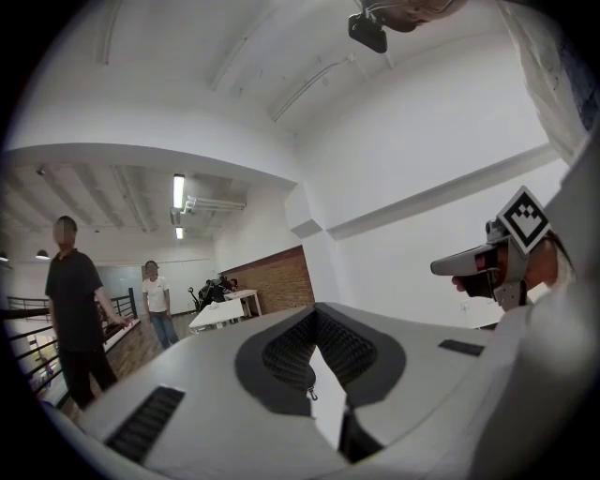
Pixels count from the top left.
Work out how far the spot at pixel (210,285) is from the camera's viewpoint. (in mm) Its depth is about 2881 millimetres.
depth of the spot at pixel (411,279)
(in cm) Its depth is about 113.8 centimetres.
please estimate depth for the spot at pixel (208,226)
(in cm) 428.4 centimetres.
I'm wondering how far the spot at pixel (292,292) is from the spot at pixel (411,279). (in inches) 66.0 inches
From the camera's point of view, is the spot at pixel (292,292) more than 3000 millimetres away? no
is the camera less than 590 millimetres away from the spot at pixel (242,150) no
